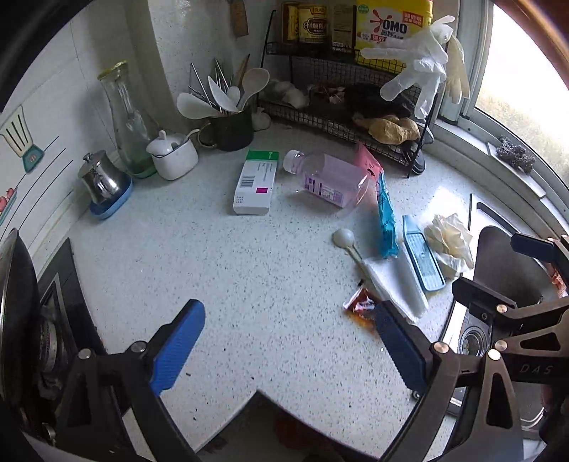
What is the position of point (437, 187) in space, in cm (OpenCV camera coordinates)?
(28.7, -10.0, 33.5)

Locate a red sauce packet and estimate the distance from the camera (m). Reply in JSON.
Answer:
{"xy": [361, 305], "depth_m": 0.229}

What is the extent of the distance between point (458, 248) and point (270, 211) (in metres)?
0.266

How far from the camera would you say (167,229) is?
308mm

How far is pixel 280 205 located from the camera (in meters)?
0.321

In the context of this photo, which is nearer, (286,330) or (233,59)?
(286,330)

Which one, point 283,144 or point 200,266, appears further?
point 283,144

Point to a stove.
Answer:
[53, 320]

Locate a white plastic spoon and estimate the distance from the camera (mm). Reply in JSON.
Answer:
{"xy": [346, 240], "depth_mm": 275}

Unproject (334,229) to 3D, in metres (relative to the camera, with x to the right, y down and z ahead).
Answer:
(0.065, -0.015, 0.293)

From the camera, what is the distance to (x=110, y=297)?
0.241m

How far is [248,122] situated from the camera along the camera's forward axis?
1.255ft

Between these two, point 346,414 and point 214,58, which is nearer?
point 346,414

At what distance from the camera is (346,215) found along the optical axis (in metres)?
0.305

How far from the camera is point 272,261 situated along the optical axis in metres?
0.270

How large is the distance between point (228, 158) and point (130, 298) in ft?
1.007

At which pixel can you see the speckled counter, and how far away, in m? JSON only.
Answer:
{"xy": [213, 270], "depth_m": 0.266}

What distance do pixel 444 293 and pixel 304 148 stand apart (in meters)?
0.351

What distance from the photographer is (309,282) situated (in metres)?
0.252

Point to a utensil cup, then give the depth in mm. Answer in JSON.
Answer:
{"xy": [227, 131], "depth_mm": 368}

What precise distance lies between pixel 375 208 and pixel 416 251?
102 mm

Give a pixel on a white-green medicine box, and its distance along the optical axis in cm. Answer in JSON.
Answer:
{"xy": [254, 183], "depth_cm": 31.7}

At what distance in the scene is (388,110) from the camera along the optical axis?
0.296 meters
